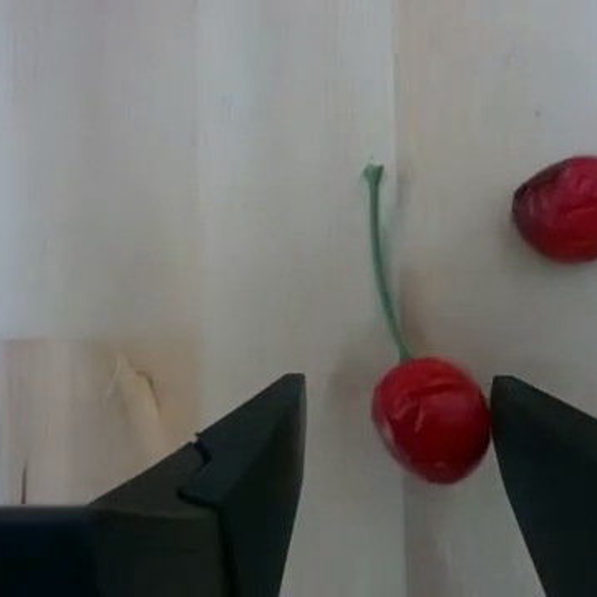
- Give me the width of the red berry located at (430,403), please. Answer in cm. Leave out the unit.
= 2.3
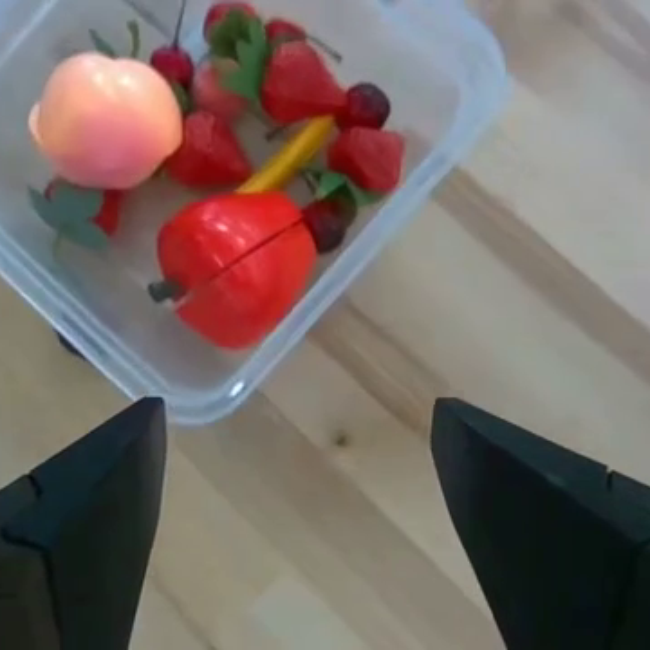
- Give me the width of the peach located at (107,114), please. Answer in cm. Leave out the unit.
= 5.0
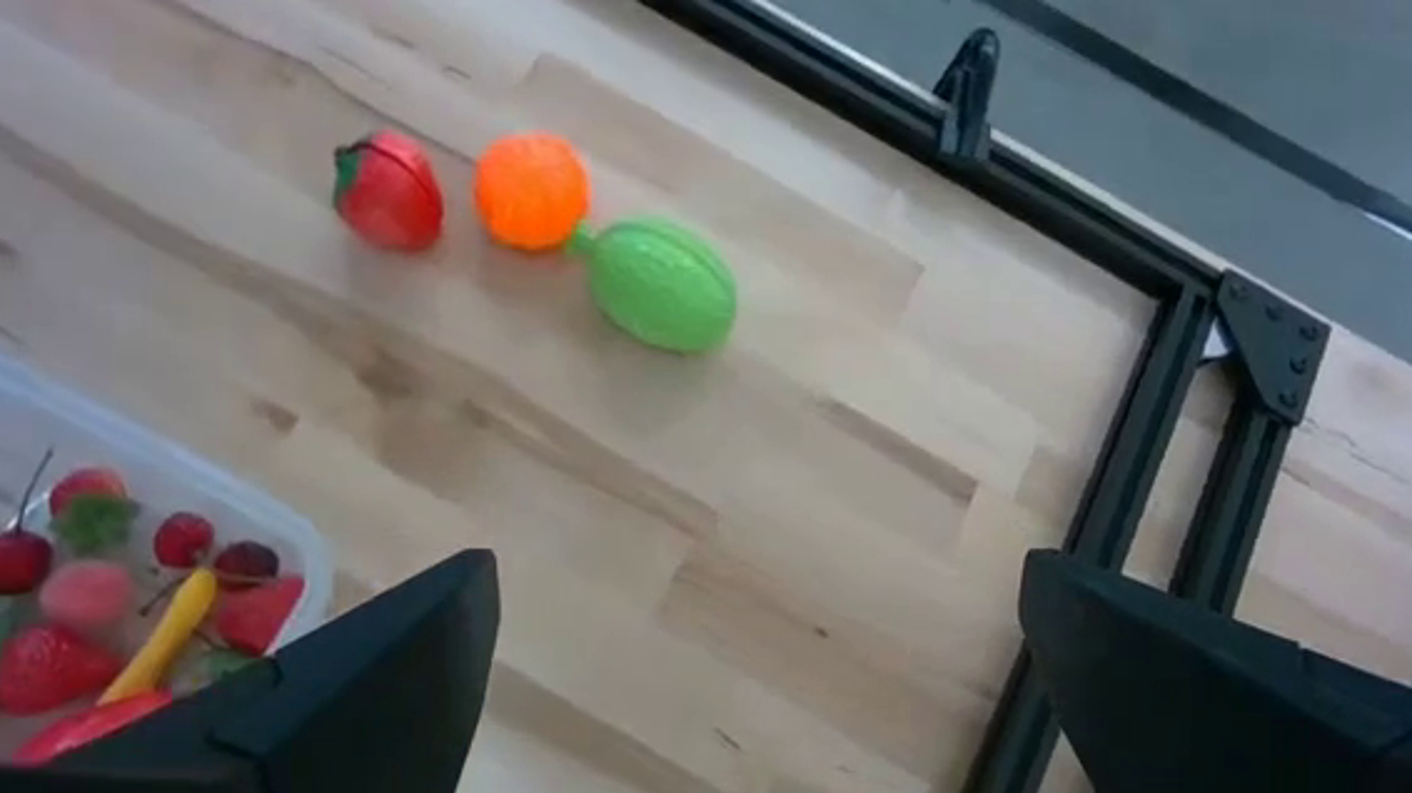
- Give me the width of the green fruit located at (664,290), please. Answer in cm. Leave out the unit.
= 5.9
